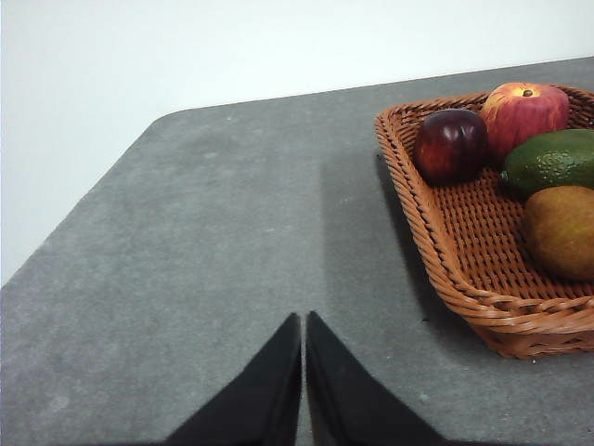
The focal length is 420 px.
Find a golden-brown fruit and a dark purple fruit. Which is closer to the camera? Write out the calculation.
Golden-brown fruit: pixel (562, 230), depth: about 24.0 cm
Dark purple fruit: pixel (452, 145), depth: about 34.6 cm
Depths: 24.0 < 34.6
Answer: golden-brown fruit
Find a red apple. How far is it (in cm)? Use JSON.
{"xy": [525, 110], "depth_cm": 34.1}
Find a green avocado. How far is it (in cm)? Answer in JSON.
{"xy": [553, 161], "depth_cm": 30.6}
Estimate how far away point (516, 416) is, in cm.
20.8
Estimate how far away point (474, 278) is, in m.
0.277
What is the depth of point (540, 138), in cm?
32.1
